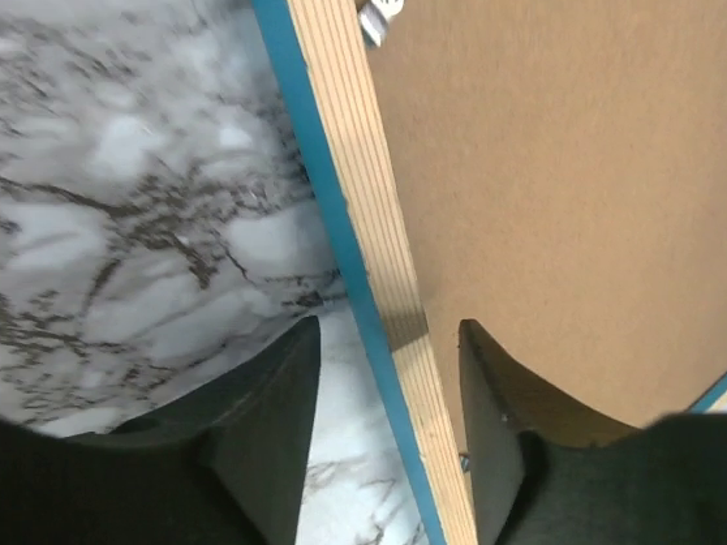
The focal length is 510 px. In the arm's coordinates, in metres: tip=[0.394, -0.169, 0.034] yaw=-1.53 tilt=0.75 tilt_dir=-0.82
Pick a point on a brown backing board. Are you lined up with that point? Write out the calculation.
Brown backing board: pixel (603, 115)
Spot straight below the gripper: (389, 330)
Error right in the picture ≈ 0.100 m
Error up in the picture ≈ 0.052 m
Picture right, in the arm's axes = (cos(yaw), sin(yaw)) = (cos(-1.53), sin(-1.53)) = (0.041, -0.999)
Picture up, in the arm's axes = (-sin(yaw), cos(yaw)) = (0.999, 0.041)
Move = error right × picture right + error up × picture up = 0.100 × (0.041, -0.999) + 0.052 × (0.999, 0.041) = (0.056, -0.098) m
Target = tip + move = (0.394, -0.169) + (0.056, -0.098) = (0.450, -0.267) m
Distance to move = √(0.056² + (-0.098)²) = 0.113 m
Lined up (within 0.02 m)? 0.113 ≥ 0.02, so no
